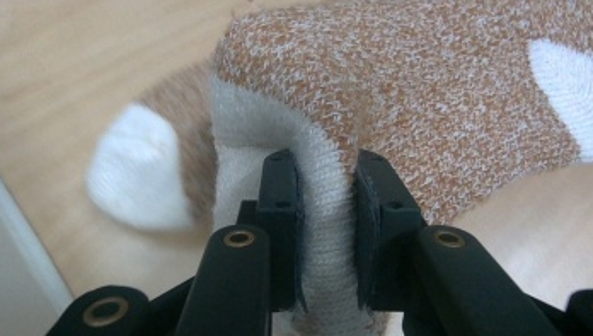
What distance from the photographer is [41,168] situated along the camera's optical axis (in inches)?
7.96

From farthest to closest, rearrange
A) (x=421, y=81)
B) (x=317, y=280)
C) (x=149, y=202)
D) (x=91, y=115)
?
1. (x=91, y=115)
2. (x=149, y=202)
3. (x=421, y=81)
4. (x=317, y=280)

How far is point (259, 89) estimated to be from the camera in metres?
0.105

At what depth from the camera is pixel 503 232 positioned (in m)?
0.200

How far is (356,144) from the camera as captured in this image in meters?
0.100

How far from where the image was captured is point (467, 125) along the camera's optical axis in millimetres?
125

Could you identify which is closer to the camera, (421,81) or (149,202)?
(421,81)

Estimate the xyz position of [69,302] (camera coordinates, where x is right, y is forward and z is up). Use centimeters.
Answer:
(-10.7, 17.0, -6.3)

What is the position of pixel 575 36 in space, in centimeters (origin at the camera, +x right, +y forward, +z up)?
(11.2, 15.1, 5.3)

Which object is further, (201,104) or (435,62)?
(201,104)

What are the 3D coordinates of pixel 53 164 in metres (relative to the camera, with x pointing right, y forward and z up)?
(-0.137, 0.204, 0.002)

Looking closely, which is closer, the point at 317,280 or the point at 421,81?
the point at 317,280

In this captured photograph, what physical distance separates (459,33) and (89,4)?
9.73 inches

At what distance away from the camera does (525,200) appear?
20.8 cm

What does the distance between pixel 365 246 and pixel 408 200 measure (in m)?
0.014

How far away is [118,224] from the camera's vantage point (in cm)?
19.1

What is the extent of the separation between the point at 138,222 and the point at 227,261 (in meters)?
0.146

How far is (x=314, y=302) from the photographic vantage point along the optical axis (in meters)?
0.091

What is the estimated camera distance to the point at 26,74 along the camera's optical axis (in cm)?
22.8

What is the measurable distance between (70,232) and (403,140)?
0.564 feet

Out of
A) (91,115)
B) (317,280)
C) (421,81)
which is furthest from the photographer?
(91,115)

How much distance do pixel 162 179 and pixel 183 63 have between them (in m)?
0.083

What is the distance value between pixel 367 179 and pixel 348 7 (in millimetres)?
67
